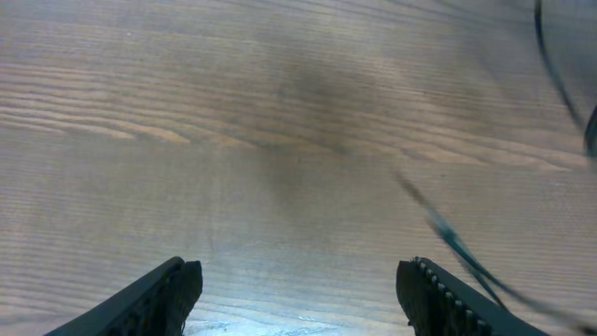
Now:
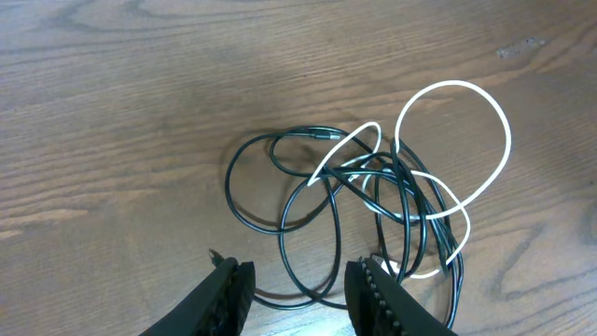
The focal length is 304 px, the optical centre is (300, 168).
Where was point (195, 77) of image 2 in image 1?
[322, 57]
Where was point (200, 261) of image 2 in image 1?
[268, 226]
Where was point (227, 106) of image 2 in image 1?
[341, 94]
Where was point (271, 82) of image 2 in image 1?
[391, 87]
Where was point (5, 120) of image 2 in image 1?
[153, 39]
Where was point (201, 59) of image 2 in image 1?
[333, 42]
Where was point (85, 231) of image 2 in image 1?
[182, 157]
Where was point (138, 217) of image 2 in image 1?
[230, 163]
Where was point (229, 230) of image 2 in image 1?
[304, 208]
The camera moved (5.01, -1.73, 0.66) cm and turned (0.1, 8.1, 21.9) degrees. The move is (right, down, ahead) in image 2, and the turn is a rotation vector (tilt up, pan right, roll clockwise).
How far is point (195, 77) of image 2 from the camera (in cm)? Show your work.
Match in image 1: (322, 57)
Lens distortion: small
Without the rotation = (322, 57) rotated by (-0.1, -8.1, -21.9) degrees = (237, 65)
Parallax in x = 237 - 195 = 42 px
Pixels from centre = 237 - 300 = -63 px
Depth = (focal length * move right - pixels from centre * move ahead) / parallax = (304 * 5.01 - (-63) * 0.66) / 42 = (1523.04 - (-41.58)) / 42 = 1564.62 / 42 = 37.3 cm
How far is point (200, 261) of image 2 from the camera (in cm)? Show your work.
Match in image 1: (268, 226)
Lens distortion: small
Without the rotation = (268, 226) rotated by (-0.1, -8.1, -21.9) degrees = (250, 244)
Parallax in x = 250 - 200 = 50 px
Pixels from centre = 250 - 300 = -50 px
Depth = (focal length * move right - pixels from centre * move ahead) / parallax = (304 * 5.01 - (-50) * 0.66) / 50 = (1523.04 - (-33)) / 50 = 1556.04 / 50 = 31.1 cm
